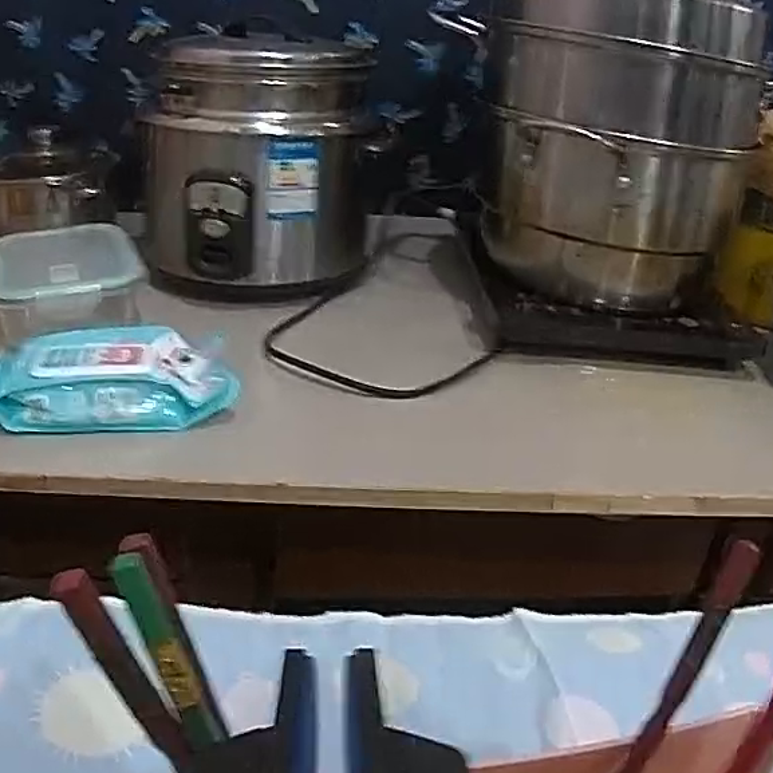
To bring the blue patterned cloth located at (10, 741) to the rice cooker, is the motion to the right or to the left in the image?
Right.
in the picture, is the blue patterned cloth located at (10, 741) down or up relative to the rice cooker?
Down.
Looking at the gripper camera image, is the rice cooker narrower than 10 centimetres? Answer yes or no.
No.
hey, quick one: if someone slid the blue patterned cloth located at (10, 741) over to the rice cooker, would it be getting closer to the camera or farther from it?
Farther.
